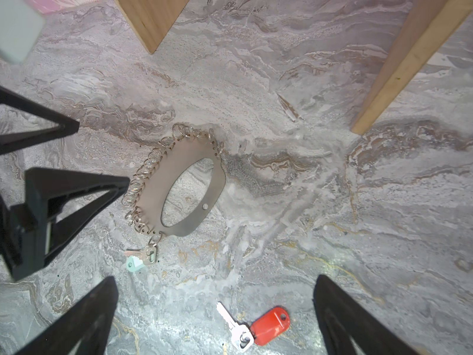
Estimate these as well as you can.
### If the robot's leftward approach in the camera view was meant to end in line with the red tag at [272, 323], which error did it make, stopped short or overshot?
Overshot.

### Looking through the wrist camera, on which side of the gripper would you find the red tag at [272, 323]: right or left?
Right.

